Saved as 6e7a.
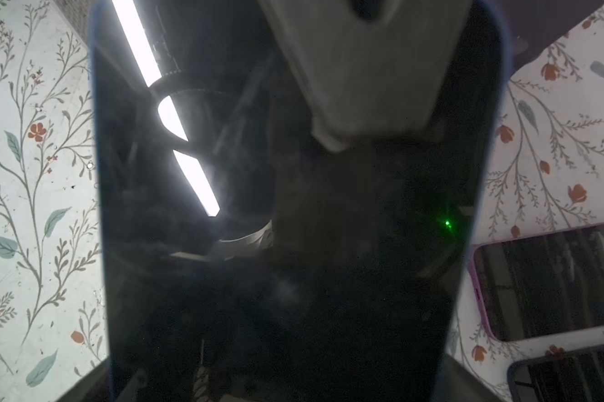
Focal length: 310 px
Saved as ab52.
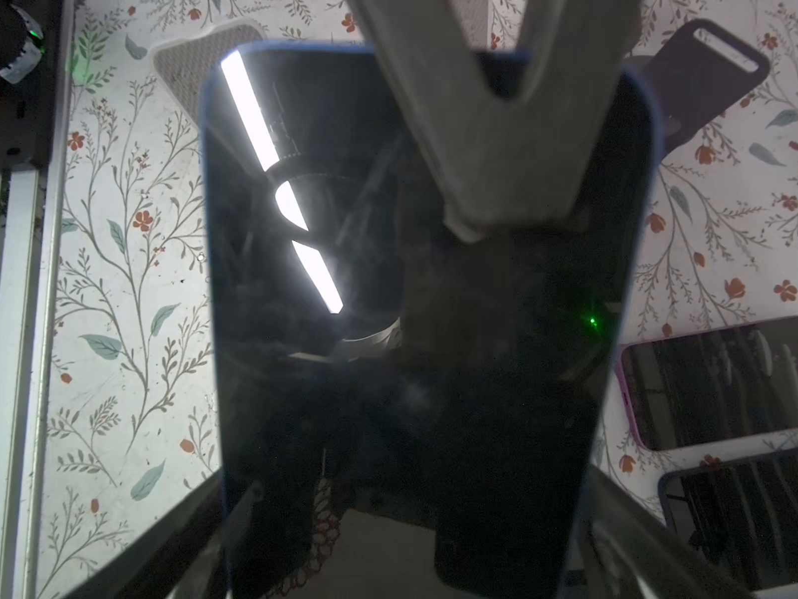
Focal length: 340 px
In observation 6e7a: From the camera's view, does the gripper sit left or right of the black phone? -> left
